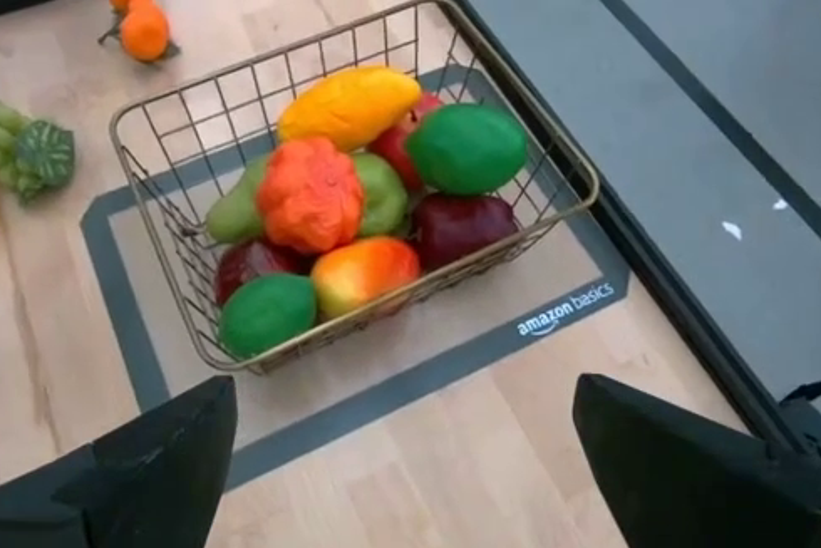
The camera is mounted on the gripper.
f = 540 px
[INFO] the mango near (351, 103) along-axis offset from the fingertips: 33cm
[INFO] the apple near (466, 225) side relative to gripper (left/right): right
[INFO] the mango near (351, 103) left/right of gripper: left
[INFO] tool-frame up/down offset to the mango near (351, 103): up 5cm
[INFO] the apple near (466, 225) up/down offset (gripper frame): down 3cm
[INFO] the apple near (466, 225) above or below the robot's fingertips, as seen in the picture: above
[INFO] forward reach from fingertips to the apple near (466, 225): 32cm
